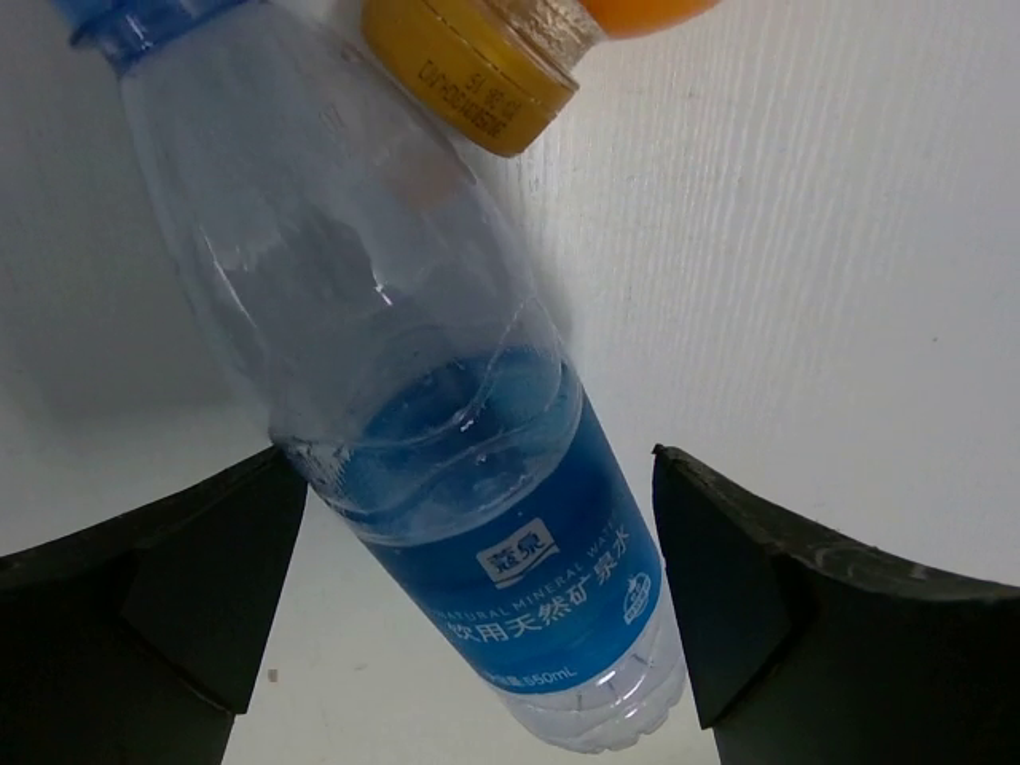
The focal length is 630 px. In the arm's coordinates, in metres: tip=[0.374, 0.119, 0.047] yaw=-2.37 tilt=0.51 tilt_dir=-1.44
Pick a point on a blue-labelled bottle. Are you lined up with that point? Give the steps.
Blue-labelled bottle: at (356, 274)
Where the gripper would land: (475, 458)
Offset right in the picture ≈ -0.023 m
Offset up in the picture ≈ 0.049 m
Picture right, in the arm's axes = (cos(yaw), sin(yaw)) = (cos(-2.37), sin(-2.37)) = (-0.717, -0.697)
Picture up, in the arm's axes = (-sin(yaw), cos(yaw)) = (0.697, -0.717)
Move = offset right × picture right + offset up × picture up = -0.023 × (-0.717, -0.697) + 0.049 × (0.697, -0.717) = (0.051, -0.019) m
New position = tip + move = (0.374, 0.119) + (0.051, -0.019) = (0.425, 0.100) m
Length of the move = √(0.051² + (-0.019)²) = 0.054 m
Lined up (within 0.02 m)? 0.054 ≥ 0.02, so no
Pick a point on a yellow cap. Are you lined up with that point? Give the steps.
Yellow cap: at (448, 48)
Where the gripper would land: (475, 458)
Offset right in the picture ≈ -0.003 m
Offset up in the picture ≈ 0.086 m
Picture right, in the arm's axes = (cos(yaw), sin(yaw)) = (cos(-2.37), sin(-2.37)) = (-0.717, -0.697)
Picture up, in the arm's axes = (-sin(yaw), cos(yaw)) = (0.697, -0.717)
Move = offset right × picture right + offset up × picture up = -0.003 × (-0.717, -0.697) + 0.086 × (0.697, -0.717) = (0.062, -0.060) m
New position = tip + move = (0.374, 0.119) + (0.062, -0.060) = (0.436, 0.059) m
Length of the move = √(0.062² + (-0.060)²) = 0.086 m
Lined up (within 0.02 m)? 0.086 ≥ 0.02, so no
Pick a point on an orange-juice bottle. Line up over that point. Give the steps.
Orange-juice bottle: at (486, 62)
Where the gripper would land: (475, 458)
Offset right in the picture ≈ 0.003 m
Offset up in the picture ≈ 0.083 m
Picture right, in the arm's axes = (cos(yaw), sin(yaw)) = (cos(-2.37), sin(-2.37)) = (-0.717, -0.697)
Picture up, in the arm's axes = (-sin(yaw), cos(yaw)) = (0.697, -0.717)
Move = offset right × picture right + offset up × picture up = 0.003 × (-0.717, -0.697) + 0.083 × (0.697, -0.717) = (0.056, -0.062) m
New position = tip + move = (0.374, 0.119) + (0.056, -0.062) = (0.430, 0.057) m
Length of the move = √(0.056² + (-0.062)²) = 0.084 m
Lined up before moving (within 0.02 m)? 0.084 ≥ 0.02, so no
